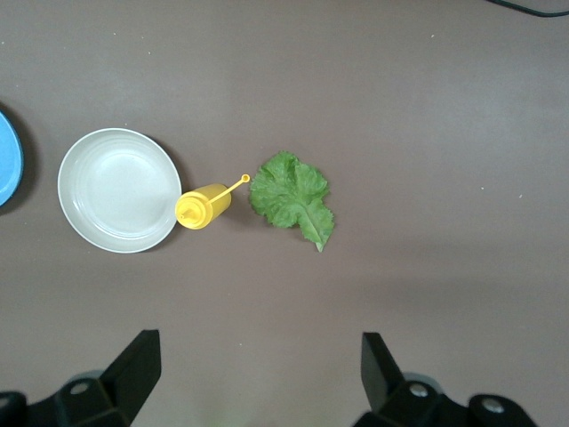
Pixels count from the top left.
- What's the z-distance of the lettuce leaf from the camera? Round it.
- 22 inches
